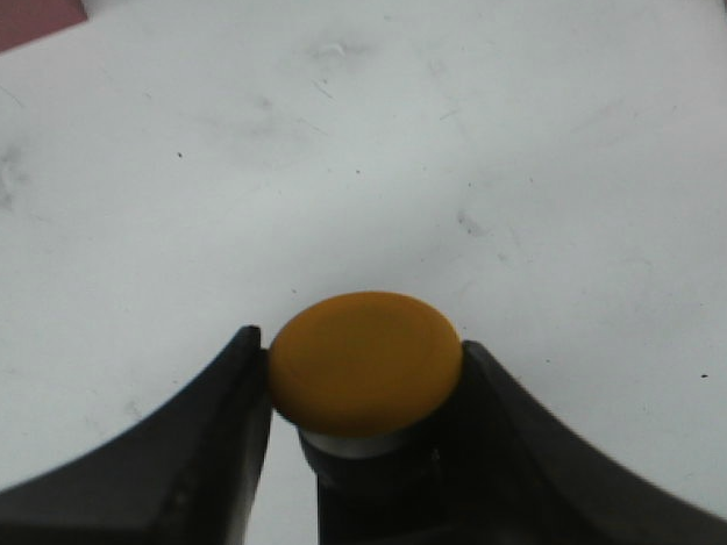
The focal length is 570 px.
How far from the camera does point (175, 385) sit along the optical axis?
27.4 centimetres

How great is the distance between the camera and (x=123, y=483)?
0.219ft

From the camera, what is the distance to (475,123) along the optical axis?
269mm

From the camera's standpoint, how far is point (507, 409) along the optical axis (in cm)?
9.1

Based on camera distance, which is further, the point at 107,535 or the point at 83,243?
the point at 83,243

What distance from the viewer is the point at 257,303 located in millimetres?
273

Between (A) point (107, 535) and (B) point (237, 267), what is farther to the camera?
(B) point (237, 267)

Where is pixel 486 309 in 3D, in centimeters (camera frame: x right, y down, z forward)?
(5.9, 1.8, 27.2)

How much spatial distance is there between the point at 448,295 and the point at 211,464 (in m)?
0.203

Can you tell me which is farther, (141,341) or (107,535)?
(141,341)

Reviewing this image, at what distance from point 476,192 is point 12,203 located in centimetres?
22.0

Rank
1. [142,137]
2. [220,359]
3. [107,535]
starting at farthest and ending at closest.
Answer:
1. [142,137]
2. [220,359]
3. [107,535]

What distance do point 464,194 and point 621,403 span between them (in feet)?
0.403

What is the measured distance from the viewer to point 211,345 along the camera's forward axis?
27.3cm

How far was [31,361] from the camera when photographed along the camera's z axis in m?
0.274

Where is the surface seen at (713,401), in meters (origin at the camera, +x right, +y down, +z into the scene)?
(0.164, 0.060, 0.272)

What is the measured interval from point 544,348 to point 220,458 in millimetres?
217

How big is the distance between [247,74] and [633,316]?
0.707 feet

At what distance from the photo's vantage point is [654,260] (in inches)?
10.66

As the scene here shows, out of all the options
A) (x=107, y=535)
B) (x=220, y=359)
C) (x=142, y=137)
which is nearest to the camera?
(x=107, y=535)

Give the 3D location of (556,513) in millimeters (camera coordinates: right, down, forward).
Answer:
(23, 29, 71)

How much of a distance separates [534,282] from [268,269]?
127 mm

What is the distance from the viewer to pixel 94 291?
0.273 meters
